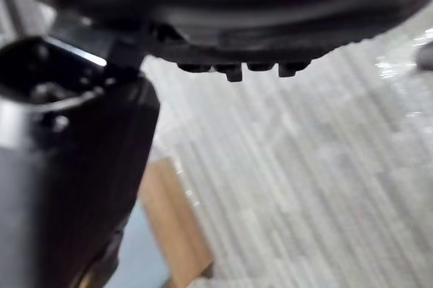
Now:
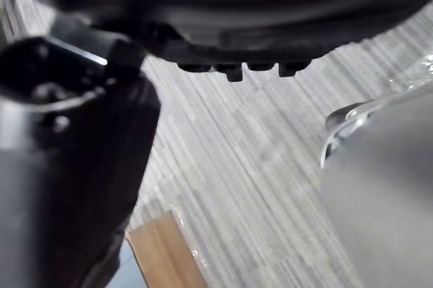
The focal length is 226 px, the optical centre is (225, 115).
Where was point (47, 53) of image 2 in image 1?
on the gripper
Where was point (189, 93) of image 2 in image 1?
hidden
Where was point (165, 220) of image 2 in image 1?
[163, 165]
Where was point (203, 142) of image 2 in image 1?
[203, 98]
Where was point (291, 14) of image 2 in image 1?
on the gripper
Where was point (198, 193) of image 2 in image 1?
[195, 144]
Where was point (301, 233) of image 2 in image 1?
[280, 184]
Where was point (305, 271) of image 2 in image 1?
[280, 215]
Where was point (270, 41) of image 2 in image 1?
on the gripper
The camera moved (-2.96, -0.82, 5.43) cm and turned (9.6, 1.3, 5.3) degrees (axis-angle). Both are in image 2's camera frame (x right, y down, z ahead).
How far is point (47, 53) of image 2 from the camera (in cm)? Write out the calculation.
In image 1: it moves with the camera, so can't triangulate
Estimated depth ~ 4.8 cm
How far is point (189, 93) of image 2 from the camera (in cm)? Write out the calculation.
In image 1: hidden, so can't triangulate
Estimated depth ~ 92.0 cm
